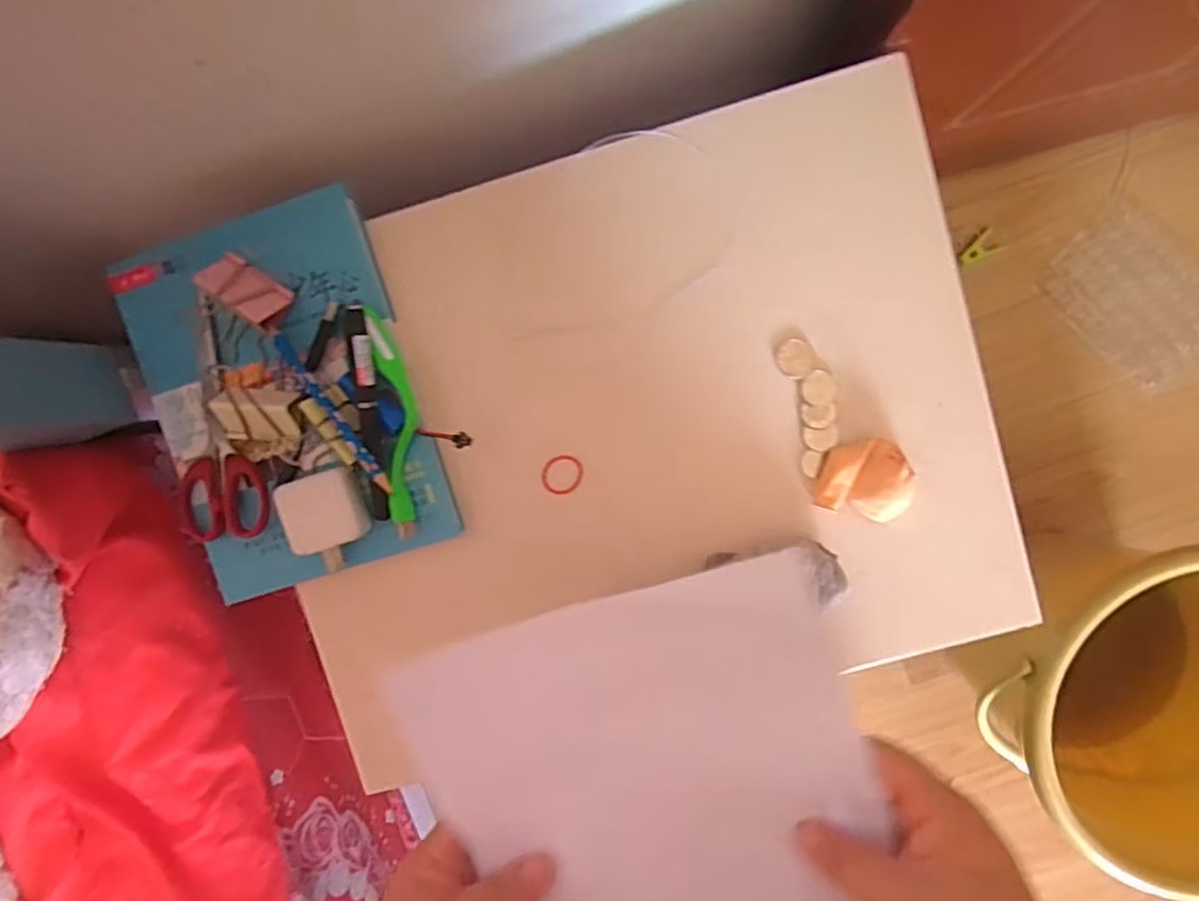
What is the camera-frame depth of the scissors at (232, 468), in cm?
44.8
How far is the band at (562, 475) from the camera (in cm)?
46.7
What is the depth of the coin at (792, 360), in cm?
44.6
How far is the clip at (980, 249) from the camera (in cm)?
88.8
